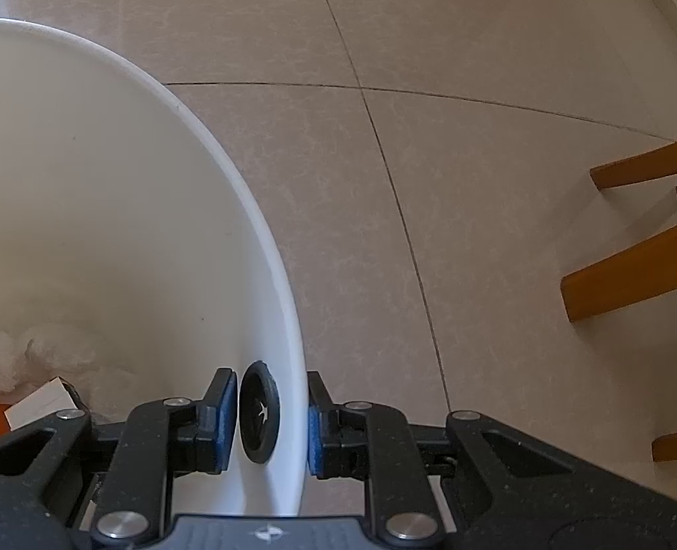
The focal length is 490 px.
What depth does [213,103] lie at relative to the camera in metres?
0.473

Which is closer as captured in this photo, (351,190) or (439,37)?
(351,190)

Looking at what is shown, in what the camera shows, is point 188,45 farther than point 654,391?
No

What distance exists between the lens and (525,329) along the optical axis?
557 millimetres

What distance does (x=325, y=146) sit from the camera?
1.680 ft

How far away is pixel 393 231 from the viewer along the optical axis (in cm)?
51.5

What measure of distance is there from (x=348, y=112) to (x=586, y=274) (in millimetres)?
358

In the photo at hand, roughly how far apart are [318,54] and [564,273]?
1.426 ft

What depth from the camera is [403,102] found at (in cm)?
58.4

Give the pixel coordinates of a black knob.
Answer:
[258,421]

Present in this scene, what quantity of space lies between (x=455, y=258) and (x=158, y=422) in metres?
0.487

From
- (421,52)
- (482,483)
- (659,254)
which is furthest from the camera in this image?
(421,52)

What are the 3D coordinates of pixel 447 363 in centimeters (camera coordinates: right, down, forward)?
(11.6, 9.2, 49.4)

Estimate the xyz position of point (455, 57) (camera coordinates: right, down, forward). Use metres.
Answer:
(0.183, -0.325, 0.664)

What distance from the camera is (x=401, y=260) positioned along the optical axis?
50.8 cm

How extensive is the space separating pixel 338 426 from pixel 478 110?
2.103ft

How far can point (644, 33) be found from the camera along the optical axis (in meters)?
1.182

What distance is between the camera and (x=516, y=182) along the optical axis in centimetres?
62.9
